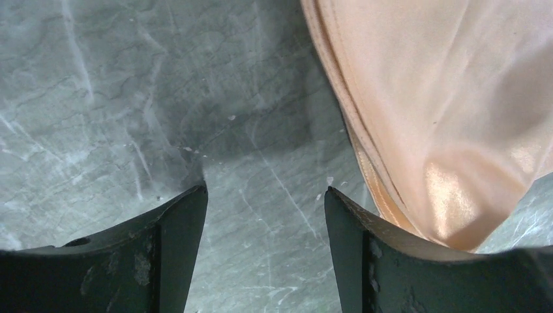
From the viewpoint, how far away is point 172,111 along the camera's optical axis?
0.414ft

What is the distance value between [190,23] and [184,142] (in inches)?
2.10

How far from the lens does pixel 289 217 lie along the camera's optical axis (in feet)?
0.588

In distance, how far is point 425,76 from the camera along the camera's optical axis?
5.56 inches

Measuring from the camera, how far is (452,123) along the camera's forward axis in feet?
0.530

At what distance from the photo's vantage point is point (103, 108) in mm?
118

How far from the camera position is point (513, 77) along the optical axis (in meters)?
0.154

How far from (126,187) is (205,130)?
5.0 cm

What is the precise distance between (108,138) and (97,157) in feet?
0.038

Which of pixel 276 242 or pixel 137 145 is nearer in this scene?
pixel 137 145

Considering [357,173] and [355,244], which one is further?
[357,173]

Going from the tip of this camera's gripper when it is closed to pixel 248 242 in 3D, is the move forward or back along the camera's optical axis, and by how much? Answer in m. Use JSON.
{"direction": "forward", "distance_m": 0.033}

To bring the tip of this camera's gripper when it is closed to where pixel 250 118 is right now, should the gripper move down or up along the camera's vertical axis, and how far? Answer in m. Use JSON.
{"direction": "up", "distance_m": 0.037}

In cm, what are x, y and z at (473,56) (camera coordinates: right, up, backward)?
(10.1, 5.2, -14.2)

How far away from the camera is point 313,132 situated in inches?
5.88

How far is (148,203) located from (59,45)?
8.1 centimetres

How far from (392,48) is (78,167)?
6.13 inches

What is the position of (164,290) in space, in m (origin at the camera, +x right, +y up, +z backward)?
(-0.038, -0.045, -0.095)

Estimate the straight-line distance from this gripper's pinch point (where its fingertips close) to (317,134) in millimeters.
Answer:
42

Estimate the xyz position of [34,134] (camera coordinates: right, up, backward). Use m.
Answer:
(-0.102, 0.010, -0.118)

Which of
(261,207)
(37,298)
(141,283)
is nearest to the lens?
(37,298)

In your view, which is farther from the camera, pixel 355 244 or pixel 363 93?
pixel 363 93

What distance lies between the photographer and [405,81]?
14.0 cm

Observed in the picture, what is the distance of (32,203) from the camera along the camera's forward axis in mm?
134

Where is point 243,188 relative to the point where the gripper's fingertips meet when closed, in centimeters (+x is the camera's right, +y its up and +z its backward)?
(-1.2, 0.0, -0.9)

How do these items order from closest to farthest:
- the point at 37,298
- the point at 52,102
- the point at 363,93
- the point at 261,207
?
the point at 37,298
the point at 52,102
the point at 363,93
the point at 261,207

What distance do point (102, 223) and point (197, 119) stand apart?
0.260 feet
